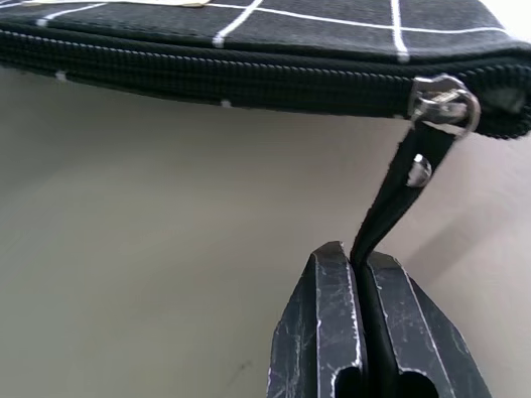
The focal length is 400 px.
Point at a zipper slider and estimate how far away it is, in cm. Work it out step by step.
Position in the image: (441, 100)
Endpoints: (411, 91), (480, 116)
Span in pixels = sqrt((480 - 411)^2 + (116 - 91)^2) = 73 px
Real span ≈ 1.3 cm
Depth = focal length * real span / span in pixels = 400 * 1.3 / 73 = 7.1 cm
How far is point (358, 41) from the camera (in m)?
0.081
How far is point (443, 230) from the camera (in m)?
0.116
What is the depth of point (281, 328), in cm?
6.5
